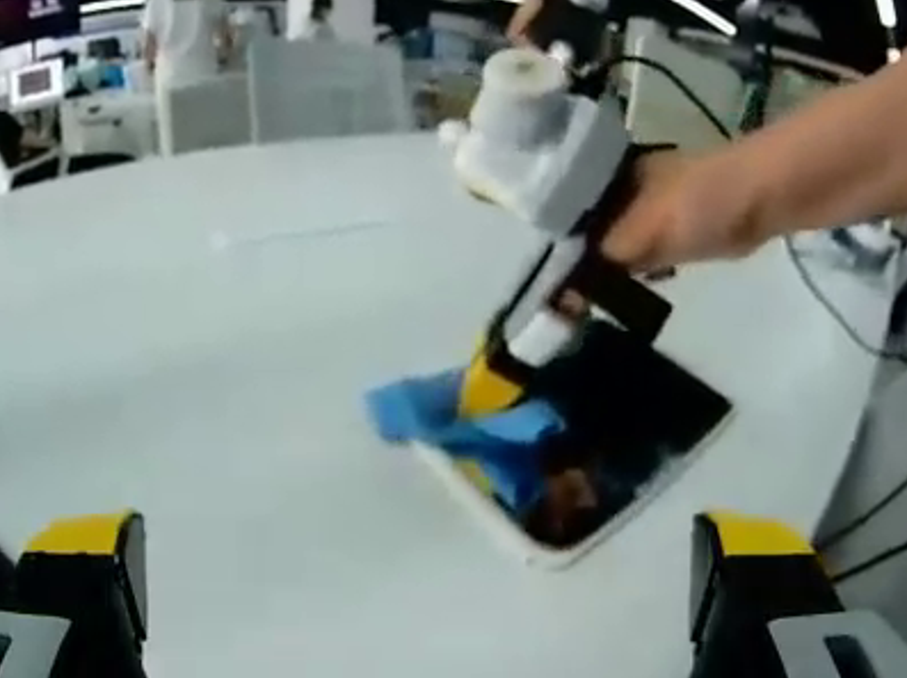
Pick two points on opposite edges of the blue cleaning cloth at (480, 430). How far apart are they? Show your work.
Real span ≈ 10.3 cm
Edge pixels: (395, 381), (540, 464)
Span in the image = √((540 − 395)² + (464 − 381)²) = 167 px
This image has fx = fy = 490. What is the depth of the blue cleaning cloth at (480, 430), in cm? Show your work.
Depth = focal length × real span ÷ span in the image = 490 × 10.3 ÷ 167 = 30.2 cm
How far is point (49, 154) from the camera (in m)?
1.643
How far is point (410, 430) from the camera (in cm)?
28.5
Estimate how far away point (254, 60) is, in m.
1.060
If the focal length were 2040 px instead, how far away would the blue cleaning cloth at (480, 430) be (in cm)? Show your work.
Depth = focal length × real span ÷ span in the image = 2040 × 10.3 ÷ 167 = 125.8 cm
